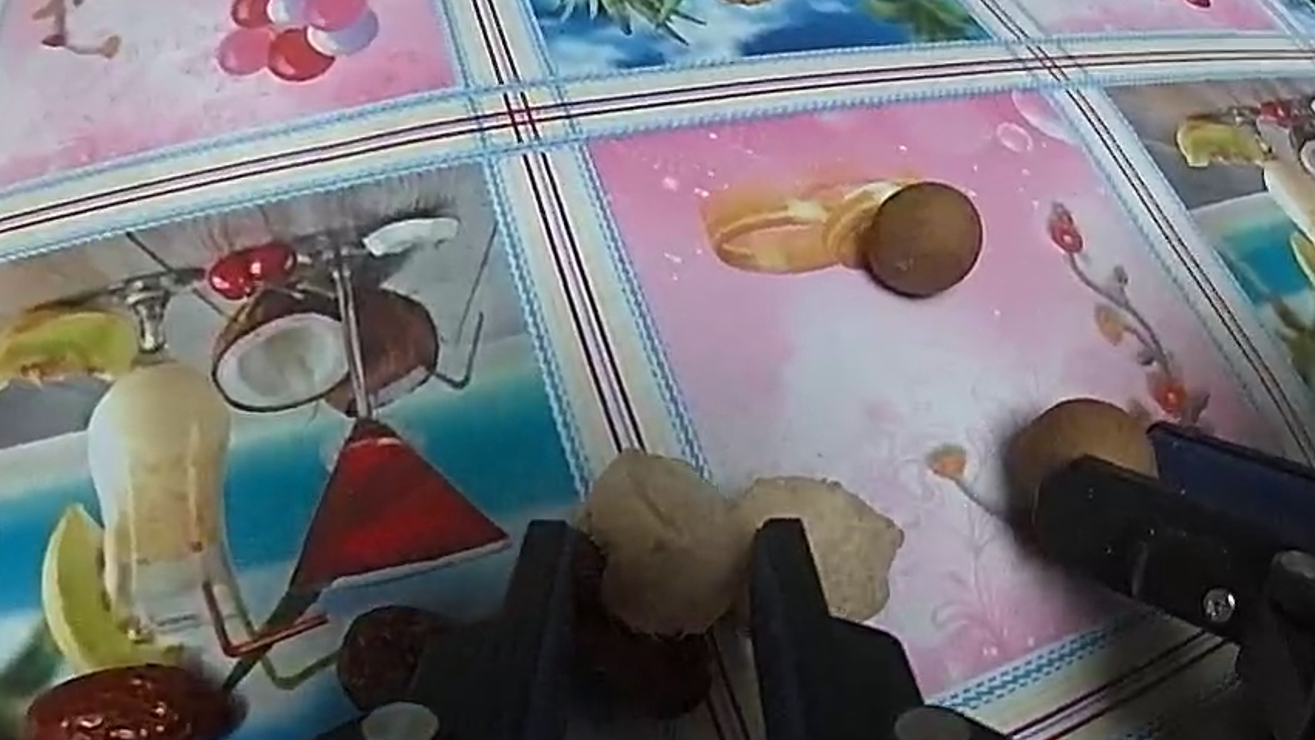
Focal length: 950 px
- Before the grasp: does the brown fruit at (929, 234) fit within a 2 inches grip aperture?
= Yes
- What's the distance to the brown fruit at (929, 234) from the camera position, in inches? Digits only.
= 6.8
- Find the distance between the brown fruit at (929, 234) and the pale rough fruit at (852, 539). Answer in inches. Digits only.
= 2.6
